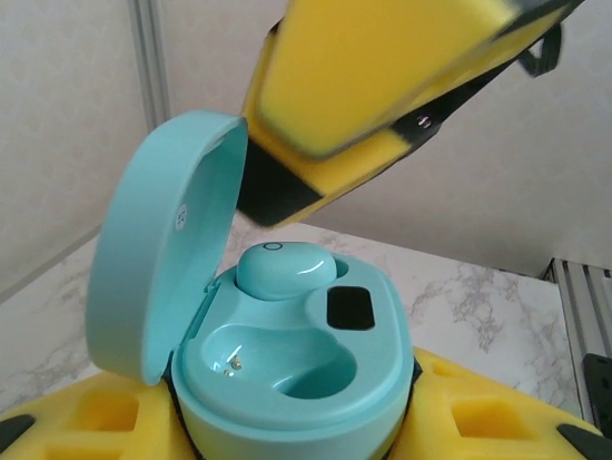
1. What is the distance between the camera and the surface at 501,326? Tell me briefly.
Approximately 57.7 centimetres.
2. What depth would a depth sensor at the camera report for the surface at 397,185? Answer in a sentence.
The surface at 397,185 sits about 75.1 centimetres away.
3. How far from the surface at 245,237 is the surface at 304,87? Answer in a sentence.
I get 65.7 centimetres.
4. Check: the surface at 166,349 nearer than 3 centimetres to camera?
Nope
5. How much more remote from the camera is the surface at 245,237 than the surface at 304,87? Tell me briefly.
Estimated 64.8 centimetres.
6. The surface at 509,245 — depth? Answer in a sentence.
The surface at 509,245 sits about 73.6 centimetres away.
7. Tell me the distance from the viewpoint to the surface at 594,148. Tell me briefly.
62.1 centimetres, roughly.
